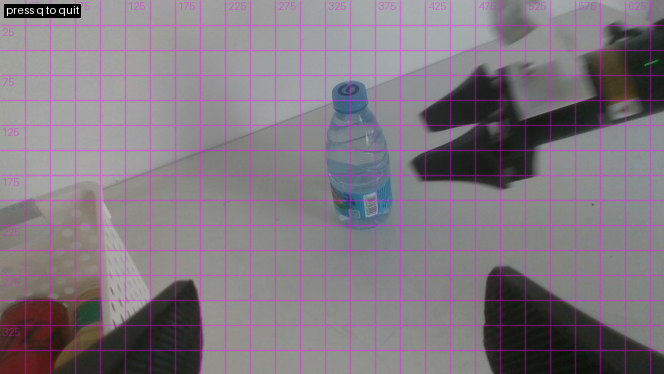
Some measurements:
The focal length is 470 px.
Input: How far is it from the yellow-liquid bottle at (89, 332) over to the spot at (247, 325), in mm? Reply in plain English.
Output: About 132 millimetres, straight-line.
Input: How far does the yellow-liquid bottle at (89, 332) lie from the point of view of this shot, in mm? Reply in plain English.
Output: Around 379 millimetres.
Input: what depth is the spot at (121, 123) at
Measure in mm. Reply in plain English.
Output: Around 572 millimetres.
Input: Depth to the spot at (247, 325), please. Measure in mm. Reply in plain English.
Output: Roughly 443 millimetres from the viewpoint.
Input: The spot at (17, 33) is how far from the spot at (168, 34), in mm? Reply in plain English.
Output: 145 millimetres
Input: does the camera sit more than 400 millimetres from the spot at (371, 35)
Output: Yes
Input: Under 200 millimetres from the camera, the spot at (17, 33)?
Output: No
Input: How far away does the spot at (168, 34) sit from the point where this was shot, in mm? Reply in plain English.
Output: It's roughly 532 millimetres from the lens.
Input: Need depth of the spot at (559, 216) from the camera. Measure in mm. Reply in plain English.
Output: I'd estimate 488 millimetres.
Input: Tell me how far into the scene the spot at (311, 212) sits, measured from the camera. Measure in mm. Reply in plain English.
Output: 541 millimetres from the camera.
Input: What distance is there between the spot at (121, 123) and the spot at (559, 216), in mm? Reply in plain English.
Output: Approximately 510 millimetres.
